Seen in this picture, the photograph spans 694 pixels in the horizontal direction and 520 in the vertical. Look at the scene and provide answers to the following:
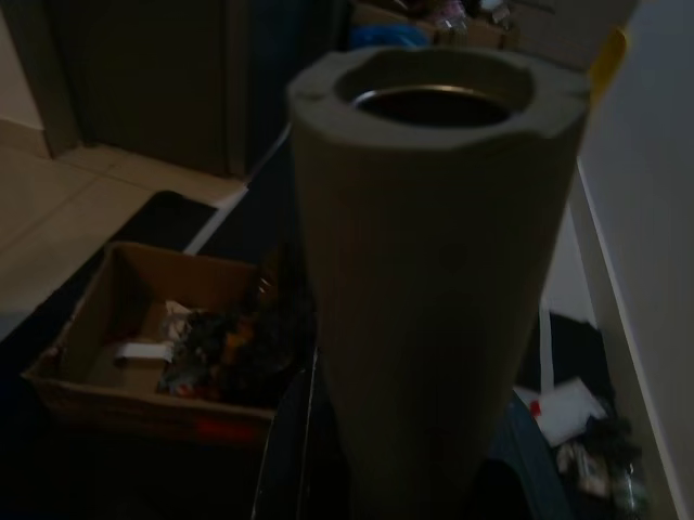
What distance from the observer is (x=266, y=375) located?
686 mm

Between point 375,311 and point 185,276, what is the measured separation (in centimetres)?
89.4

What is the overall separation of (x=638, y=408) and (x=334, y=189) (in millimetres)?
1101

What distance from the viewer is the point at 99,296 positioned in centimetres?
79.2

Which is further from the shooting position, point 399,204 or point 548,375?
point 548,375

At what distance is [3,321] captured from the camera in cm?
86.3

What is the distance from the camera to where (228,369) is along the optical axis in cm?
73.1

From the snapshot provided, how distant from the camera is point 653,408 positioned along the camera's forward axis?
880 mm

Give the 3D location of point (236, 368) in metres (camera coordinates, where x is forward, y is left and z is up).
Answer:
(0.721, 0.183, -0.187)

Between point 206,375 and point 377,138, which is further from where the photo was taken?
point 206,375

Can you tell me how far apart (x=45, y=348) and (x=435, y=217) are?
1.00 m

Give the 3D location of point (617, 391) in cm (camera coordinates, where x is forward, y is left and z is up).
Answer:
(98.3, -60.5, -30.7)

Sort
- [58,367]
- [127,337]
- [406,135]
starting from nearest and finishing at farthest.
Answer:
[406,135] < [58,367] < [127,337]

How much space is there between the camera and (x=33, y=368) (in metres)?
0.64

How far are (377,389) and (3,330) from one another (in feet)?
3.42

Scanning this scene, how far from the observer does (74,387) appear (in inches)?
25.41

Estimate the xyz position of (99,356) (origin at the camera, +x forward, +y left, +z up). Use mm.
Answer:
(829, 473, -193)

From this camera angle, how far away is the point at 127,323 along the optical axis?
2.903 ft

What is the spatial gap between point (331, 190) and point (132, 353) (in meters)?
0.91

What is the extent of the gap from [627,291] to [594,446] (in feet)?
1.35

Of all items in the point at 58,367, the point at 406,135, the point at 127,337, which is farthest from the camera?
the point at 127,337

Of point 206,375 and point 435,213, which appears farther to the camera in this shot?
point 206,375

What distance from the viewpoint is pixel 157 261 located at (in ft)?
2.84
